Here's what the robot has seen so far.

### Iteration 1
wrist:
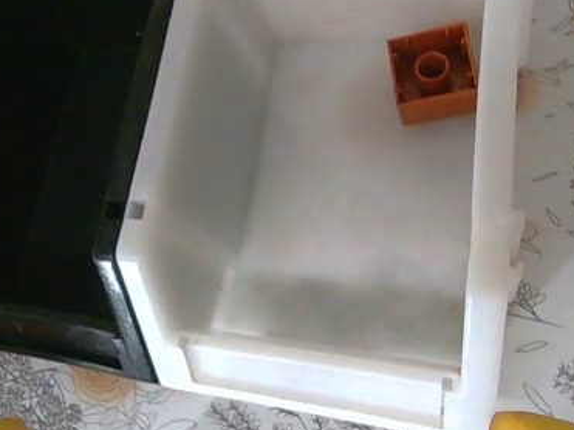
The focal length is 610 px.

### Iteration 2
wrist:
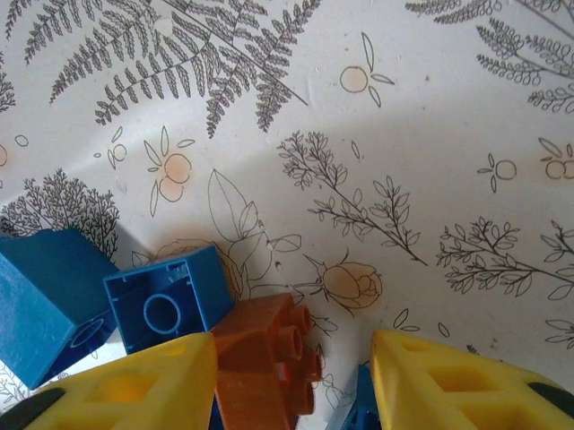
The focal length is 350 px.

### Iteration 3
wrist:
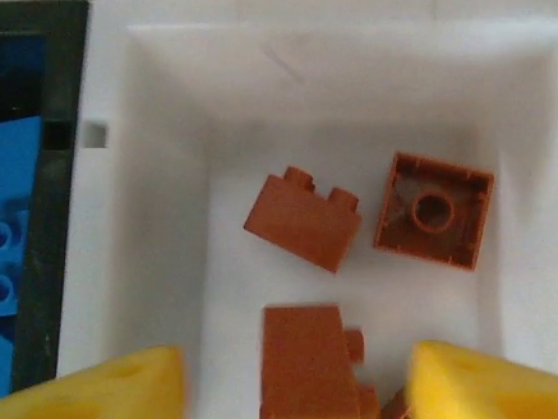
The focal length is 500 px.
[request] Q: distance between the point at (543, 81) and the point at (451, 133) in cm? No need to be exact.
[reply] roughly 6 centimeters
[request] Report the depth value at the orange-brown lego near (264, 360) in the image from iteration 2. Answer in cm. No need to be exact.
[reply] Roughly 9 centimeters.
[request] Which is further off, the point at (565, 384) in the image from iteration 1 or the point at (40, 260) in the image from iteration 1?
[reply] My answer is the point at (40, 260) in the image from iteration 1.
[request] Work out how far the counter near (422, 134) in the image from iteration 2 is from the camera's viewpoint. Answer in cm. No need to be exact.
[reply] The depth is 11 centimeters.
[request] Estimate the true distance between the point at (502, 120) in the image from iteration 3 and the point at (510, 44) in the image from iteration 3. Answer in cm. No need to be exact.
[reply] It comes to 4 centimeters.
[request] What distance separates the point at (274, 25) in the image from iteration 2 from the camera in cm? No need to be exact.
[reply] I'd say 11 centimeters.
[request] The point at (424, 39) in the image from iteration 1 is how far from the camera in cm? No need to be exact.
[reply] The point at (424, 39) in the image from iteration 1 sits about 25 centimeters away.
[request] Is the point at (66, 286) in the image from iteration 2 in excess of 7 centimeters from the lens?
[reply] yes
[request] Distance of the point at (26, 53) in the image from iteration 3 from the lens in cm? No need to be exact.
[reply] The point at (26, 53) in the image from iteration 3 sits about 13 centimeters away.
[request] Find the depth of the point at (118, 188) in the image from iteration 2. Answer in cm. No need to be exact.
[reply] It's roughly 13 centimeters from the lens.
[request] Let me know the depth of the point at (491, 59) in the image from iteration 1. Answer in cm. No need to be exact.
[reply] Around 18 centimeters.
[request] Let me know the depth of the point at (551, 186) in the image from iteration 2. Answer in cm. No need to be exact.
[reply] Estimated at 10 centimeters.
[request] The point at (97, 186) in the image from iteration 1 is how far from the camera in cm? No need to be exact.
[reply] Close to 30 centimeters.
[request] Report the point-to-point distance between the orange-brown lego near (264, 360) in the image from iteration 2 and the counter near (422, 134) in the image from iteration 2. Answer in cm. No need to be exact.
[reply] The distance is about 8 centimeters.
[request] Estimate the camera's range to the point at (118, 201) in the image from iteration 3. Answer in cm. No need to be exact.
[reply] It's about 12 centimeters away.
